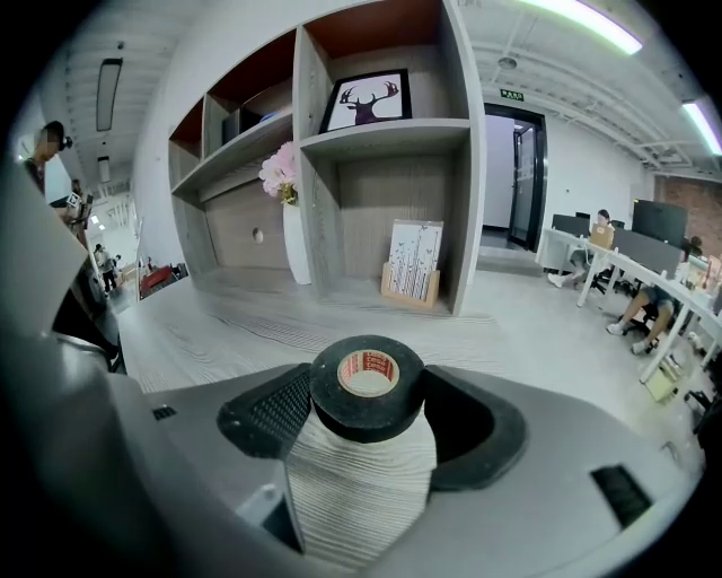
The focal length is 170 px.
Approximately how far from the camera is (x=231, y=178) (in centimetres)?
39.9

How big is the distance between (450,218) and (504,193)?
3.966m

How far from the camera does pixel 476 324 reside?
9.04 inches

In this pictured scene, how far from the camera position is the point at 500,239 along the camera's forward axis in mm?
2939

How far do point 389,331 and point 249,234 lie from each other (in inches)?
21.30

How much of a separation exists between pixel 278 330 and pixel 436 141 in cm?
37.6

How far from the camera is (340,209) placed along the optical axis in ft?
1.209

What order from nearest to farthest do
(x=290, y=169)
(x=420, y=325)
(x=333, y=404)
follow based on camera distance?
1. (x=333, y=404)
2. (x=420, y=325)
3. (x=290, y=169)

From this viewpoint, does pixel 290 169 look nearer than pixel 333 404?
No

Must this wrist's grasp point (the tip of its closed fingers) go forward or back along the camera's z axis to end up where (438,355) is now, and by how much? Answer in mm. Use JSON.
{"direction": "forward", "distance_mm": 81}

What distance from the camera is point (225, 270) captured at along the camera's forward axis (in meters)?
0.544

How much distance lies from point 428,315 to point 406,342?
0.238ft

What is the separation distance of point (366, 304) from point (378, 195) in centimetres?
22.5

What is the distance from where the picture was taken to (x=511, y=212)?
104.75 inches

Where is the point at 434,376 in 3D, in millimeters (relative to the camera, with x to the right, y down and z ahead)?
(36, 49, 79)

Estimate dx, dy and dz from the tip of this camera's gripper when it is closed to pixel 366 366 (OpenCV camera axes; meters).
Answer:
(0.007, 0.004, 0.004)

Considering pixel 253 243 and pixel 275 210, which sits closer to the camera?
pixel 275 210

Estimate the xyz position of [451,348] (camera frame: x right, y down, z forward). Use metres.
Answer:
(0.109, 0.081, 0.194)

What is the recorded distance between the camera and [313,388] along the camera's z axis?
0.287 ft

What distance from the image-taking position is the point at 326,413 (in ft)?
0.243

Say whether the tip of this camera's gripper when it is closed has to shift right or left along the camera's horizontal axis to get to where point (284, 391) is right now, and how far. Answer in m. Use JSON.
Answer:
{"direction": "left", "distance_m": 0.030}

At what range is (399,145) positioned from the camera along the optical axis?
0.747ft

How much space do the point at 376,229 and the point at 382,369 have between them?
315 mm

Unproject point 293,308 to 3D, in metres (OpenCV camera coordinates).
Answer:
(-0.130, 0.045, 0.295)

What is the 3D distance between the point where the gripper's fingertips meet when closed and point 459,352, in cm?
14.9

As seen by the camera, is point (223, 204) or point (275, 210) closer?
point (275, 210)

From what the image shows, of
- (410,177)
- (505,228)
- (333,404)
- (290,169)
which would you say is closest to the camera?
(333,404)
